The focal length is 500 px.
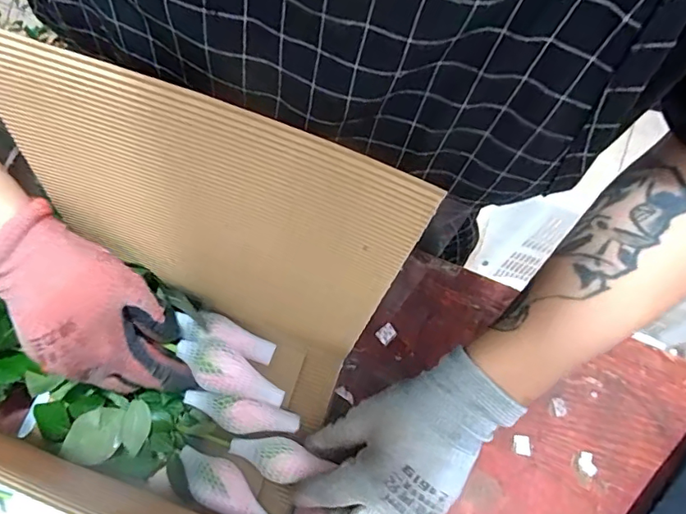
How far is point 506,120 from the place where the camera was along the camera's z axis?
20.9 cm

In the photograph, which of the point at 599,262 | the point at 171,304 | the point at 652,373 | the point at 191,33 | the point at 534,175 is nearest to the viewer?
the point at 191,33

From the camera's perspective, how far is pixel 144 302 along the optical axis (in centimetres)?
31.0

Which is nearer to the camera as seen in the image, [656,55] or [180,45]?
[656,55]

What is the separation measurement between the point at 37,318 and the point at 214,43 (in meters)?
0.193

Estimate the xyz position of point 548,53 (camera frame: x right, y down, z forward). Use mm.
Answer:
(65, -65, 181)

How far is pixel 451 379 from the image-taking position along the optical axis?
12.38 inches

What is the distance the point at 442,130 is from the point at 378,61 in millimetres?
46

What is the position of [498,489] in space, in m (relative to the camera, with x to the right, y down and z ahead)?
(0.118, 0.182, 0.395)

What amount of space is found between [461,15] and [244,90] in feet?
0.301

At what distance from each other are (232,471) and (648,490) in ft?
1.029

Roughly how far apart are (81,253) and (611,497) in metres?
0.423

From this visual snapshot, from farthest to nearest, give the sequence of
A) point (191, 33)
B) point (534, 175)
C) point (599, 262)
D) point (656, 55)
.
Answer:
point (599, 262) > point (534, 175) > point (191, 33) > point (656, 55)

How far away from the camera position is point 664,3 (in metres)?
0.160

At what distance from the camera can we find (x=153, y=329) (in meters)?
0.324

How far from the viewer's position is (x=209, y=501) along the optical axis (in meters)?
0.314

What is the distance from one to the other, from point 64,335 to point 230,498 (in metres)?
0.153

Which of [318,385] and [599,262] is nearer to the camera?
[599,262]

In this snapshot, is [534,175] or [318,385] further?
[318,385]

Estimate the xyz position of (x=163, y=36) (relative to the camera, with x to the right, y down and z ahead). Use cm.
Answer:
(-7.4, -8.9, 20.4)

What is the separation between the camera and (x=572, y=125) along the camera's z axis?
20.1 centimetres

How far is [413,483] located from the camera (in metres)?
0.297

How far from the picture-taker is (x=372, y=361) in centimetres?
42.5
